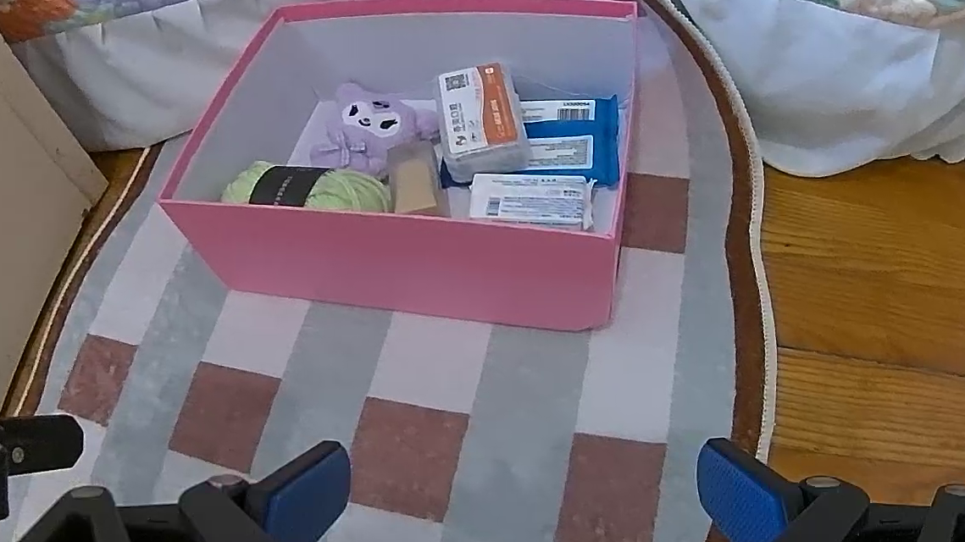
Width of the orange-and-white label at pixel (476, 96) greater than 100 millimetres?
Nope

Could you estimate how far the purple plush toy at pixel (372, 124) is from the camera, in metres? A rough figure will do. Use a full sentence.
From where the picture was taken, the purple plush toy at pixel (372, 124) is about 0.45 metres away.

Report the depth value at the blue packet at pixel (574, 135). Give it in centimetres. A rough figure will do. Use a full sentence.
The estimated depth of the blue packet at pixel (574, 135) from the camera is 45 centimetres.

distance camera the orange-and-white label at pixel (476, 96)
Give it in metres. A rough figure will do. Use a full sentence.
Seen from the camera, the orange-and-white label at pixel (476, 96) lies at a depth of 0.44 metres.

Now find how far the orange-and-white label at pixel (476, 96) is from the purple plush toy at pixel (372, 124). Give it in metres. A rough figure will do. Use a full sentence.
As the crow flies, the purple plush toy at pixel (372, 124) to the orange-and-white label at pixel (476, 96) is 0.08 metres.

